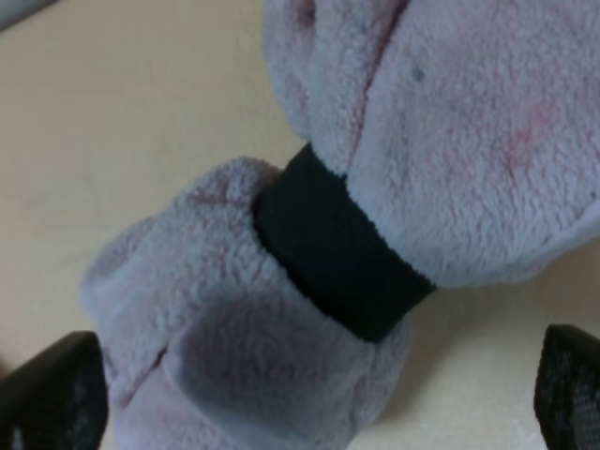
How far away does the towel located at (x=442, y=141) sit from the point where this was shot? Answer: Approx. 5.1 inches
How far away does the surface at (x=574, y=60) sit from the point where this was shot? Answer: Approx. 4.6 inches
How far away does the surface at (x=81, y=309) sit from the point where this was shot? Answer: Approx. 9.9 inches
How far away does the surface at (x=530, y=18) sit from the point where this was shot? Answer: Approx. 4.8 inches
